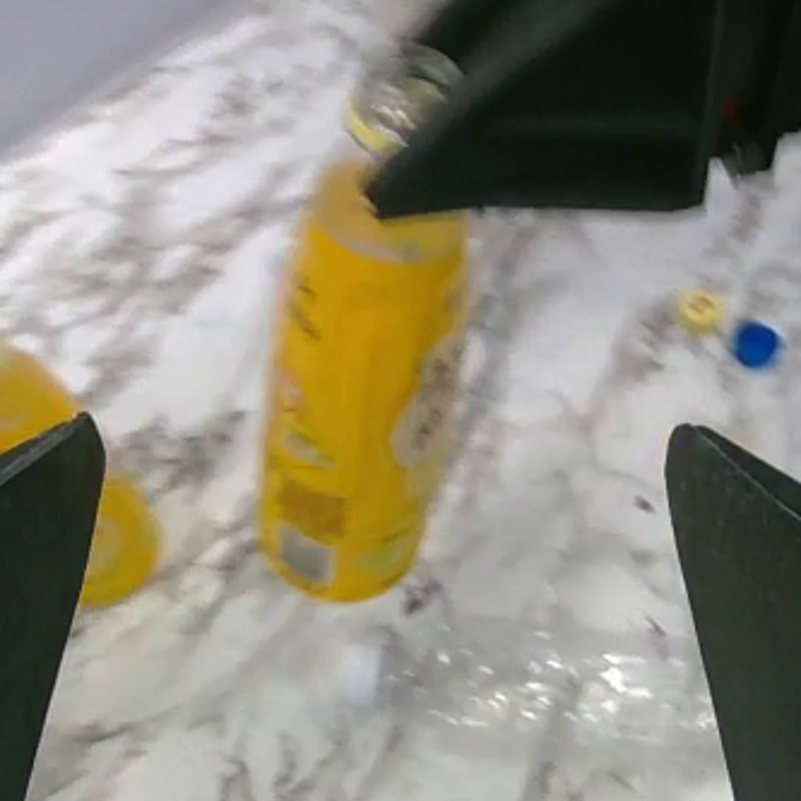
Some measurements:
Which is the closer of the two, the blue cap seen at column 758, row 345 or the yellow-orange bottle seen at column 374, row 309?
The yellow-orange bottle.
is the yellow-orange bottle seen at column 374, row 309 thinner than 0.09 m across
Return a boolean.
True
distance camera the yellow cap seen at column 698, row 309
Round it.
0.65 m.
Give an estimate of the distance between the yellow cap seen at column 698, row 309 and the yellow-orange bottle seen at column 374, row 309. Round it.
0.45 m.
